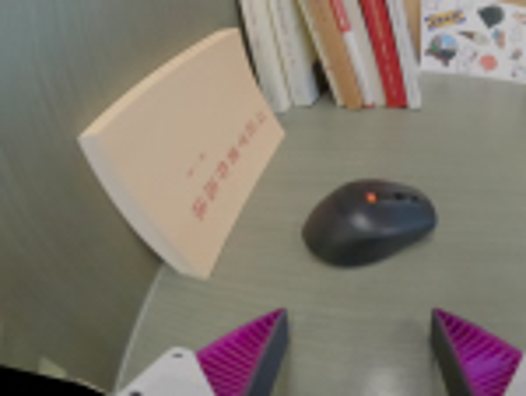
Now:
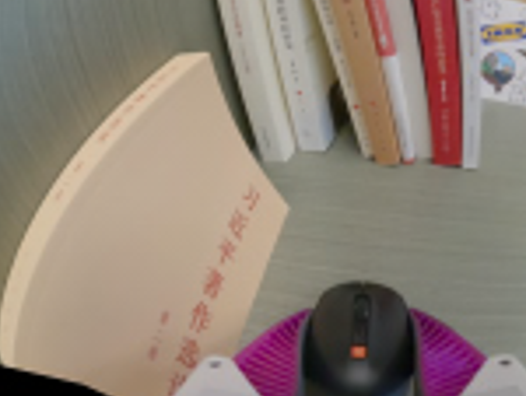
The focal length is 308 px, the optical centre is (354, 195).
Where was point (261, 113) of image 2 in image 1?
[267, 77]
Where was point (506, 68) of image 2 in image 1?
[450, 46]
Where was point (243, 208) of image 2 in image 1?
[255, 120]
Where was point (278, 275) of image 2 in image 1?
[275, 167]
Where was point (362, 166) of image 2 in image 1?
[337, 111]
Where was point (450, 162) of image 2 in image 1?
[398, 104]
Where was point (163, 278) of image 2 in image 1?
[205, 135]
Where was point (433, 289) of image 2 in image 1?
[380, 168]
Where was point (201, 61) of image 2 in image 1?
[232, 33]
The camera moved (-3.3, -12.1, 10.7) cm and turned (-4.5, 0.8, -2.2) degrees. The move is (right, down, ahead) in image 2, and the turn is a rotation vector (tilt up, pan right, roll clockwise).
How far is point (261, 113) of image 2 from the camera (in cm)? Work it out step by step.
Same point in image 1: (267, 77)
Lens distortion: too large to triangulate
Depth by eye ≈ 26.2 cm
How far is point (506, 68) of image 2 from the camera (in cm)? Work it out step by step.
Same point in image 1: (450, 46)
Lens distortion: too large to triangulate
Depth by eye ≈ 35.6 cm
